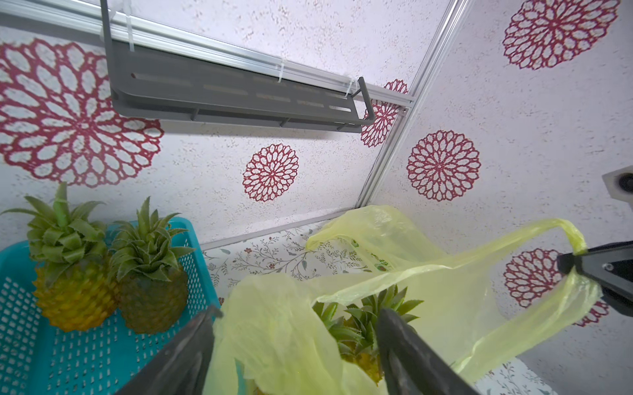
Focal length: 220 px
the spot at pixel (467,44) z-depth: 0.61 meters
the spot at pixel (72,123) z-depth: 0.32 meters
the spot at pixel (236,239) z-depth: 0.61 meters
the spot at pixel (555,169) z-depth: 0.51 meters
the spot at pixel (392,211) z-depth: 0.82 meters
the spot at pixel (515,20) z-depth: 0.53 meters
